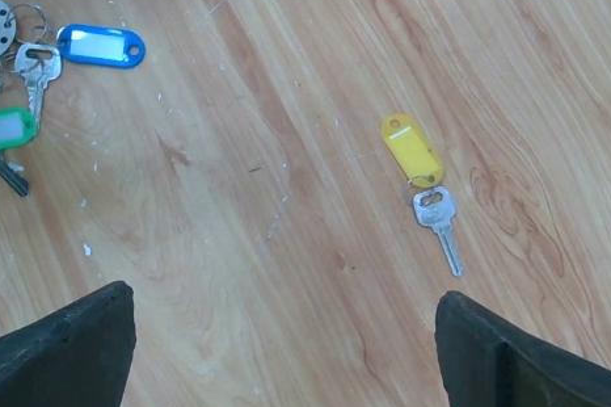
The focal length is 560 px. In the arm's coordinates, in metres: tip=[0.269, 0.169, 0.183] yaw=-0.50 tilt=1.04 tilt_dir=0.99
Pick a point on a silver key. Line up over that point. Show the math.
Silver key: at (433, 204)
Where the gripper would land: (259, 309)
Error right in the picture ≈ 0.101 m
Error up in the picture ≈ 0.062 m
Picture right, in the arm's axes = (cos(yaw), sin(yaw)) = (cos(-0.50), sin(-0.50)) = (0.878, -0.479)
Picture up, in the arm's axes = (-sin(yaw), cos(yaw)) = (0.479, 0.878)
Move = error right * picture right + error up * picture up = 0.101 * (0.878, -0.479) + 0.062 * (0.479, 0.878) = (0.118, 0.006) m
Goal = tip + move = (0.269, 0.169) + (0.118, 0.006) = (0.387, 0.175) m
Length of the move = sqrt(0.118^2 + 0.006^2) = 0.118 m
Lined up before moving (within 0.02 m)? 0.118 >= 0.02, so no
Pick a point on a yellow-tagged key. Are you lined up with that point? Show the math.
Yellow-tagged key: at (403, 134)
Where the gripper would land: (259, 309)
Error right in the picture ≈ 0.084 m
Error up in the picture ≈ 0.103 m
Picture right, in the arm's axes = (cos(yaw), sin(yaw)) = (cos(-0.50), sin(-0.50)) = (0.878, -0.479)
Picture up, in the arm's axes = (-sin(yaw), cos(yaw)) = (0.479, 0.878)
Move = error right * picture right + error up * picture up = 0.084 * (0.878, -0.479) + 0.103 * (0.479, 0.878) = (0.123, 0.050) m
Goal = tip + move = (0.269, 0.169) + (0.123, 0.050) = (0.392, 0.219) m
Length of the move = sqrt(0.123^2 + 0.050^2) = 0.133 m
Lined up (within 0.02 m)? 0.133 >= 0.02, so no
